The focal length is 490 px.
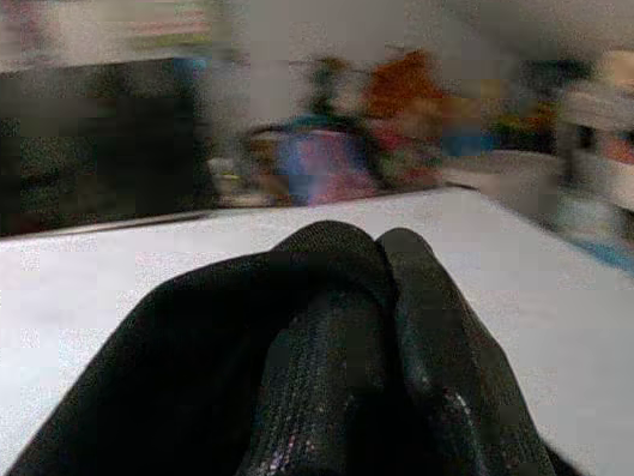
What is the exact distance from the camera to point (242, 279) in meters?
0.067

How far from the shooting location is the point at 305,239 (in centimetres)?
7.6

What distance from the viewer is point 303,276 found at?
67 mm

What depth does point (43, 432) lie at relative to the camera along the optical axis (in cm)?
6.5

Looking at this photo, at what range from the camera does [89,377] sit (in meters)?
0.064

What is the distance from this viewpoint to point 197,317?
0.221 ft

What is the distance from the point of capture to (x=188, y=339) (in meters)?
0.067

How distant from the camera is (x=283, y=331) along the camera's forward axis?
66 mm
